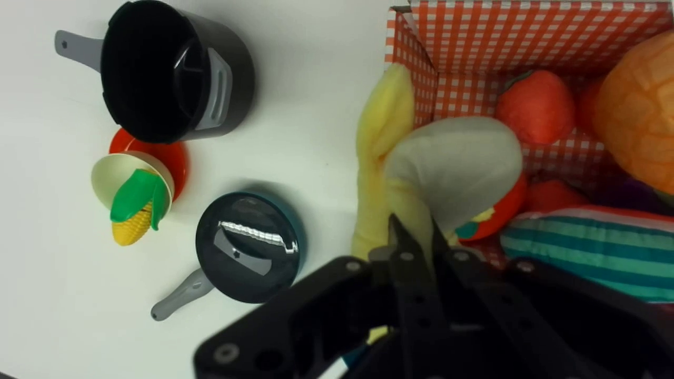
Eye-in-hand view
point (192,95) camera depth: 398 millimetres.
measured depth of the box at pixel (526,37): 262 millimetres.
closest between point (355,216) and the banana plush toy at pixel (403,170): The banana plush toy at pixel (403,170).
